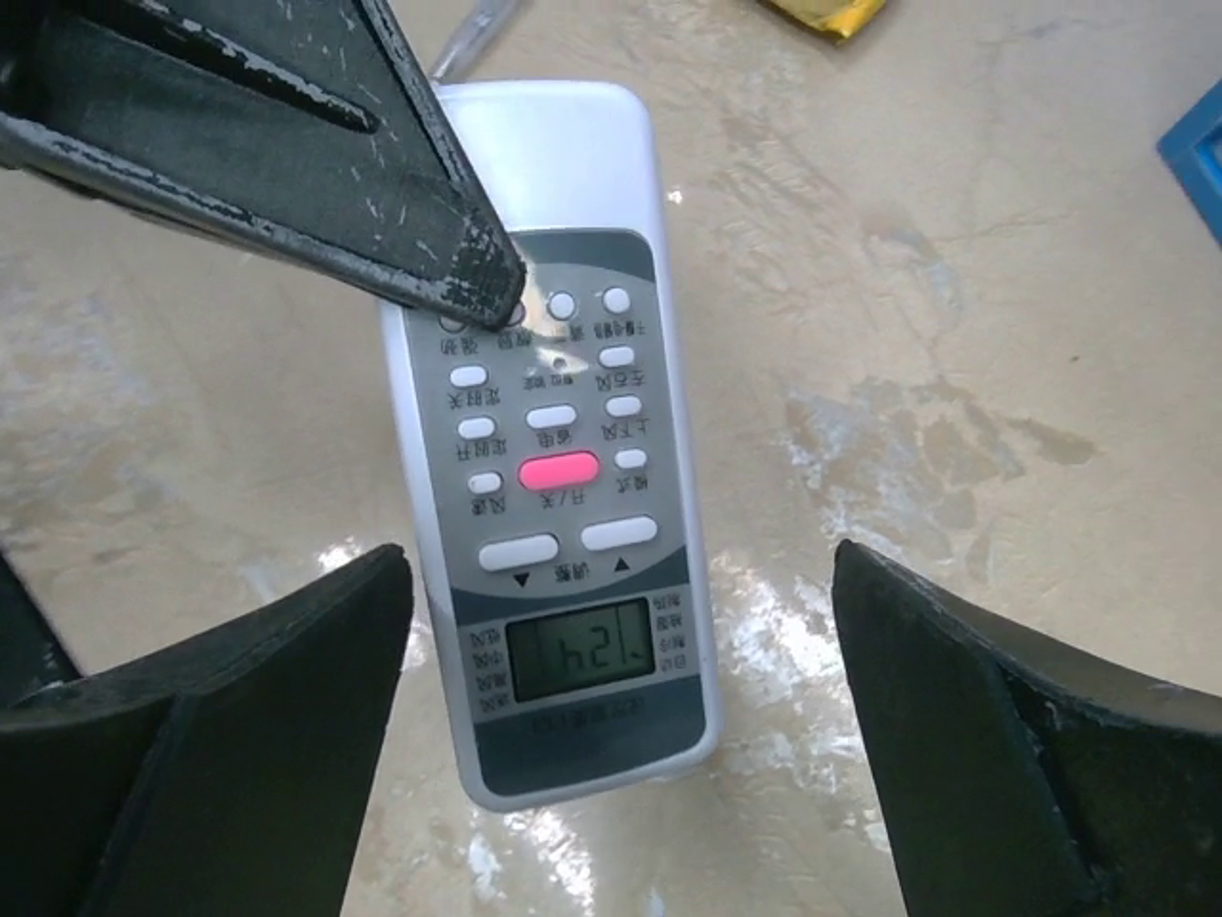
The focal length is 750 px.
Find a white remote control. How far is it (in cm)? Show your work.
Position in the image: (545, 440)
Endpoints: (500, 82), (587, 793)
Size in pixels = sqrt((587 - 500)**2 + (793 - 82)**2) = 716 px
True size ~ 12.8 cm
Distance from the camera = focal length * true size / size in pixels = 750 * 12.8 / 716 = 13.4 cm
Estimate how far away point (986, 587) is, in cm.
27.0
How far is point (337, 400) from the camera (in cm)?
29.4
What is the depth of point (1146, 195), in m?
0.305
